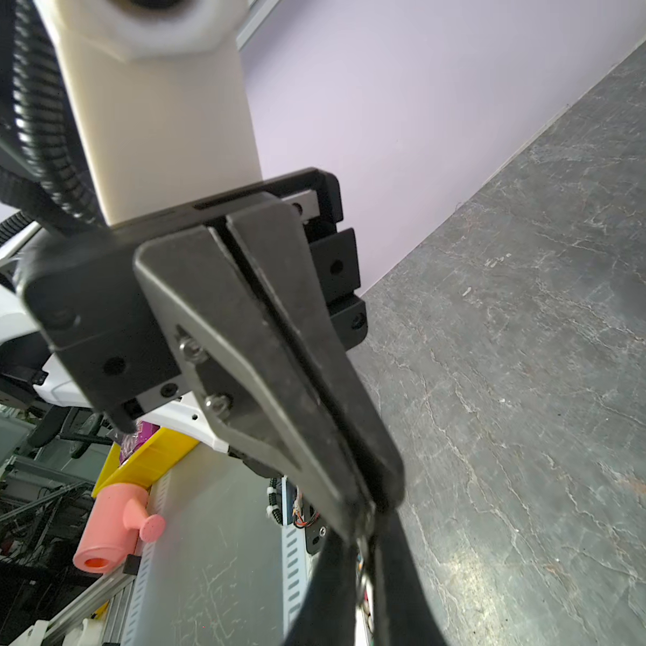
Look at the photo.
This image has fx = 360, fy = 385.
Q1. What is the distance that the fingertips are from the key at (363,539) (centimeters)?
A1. 2.7 centimeters

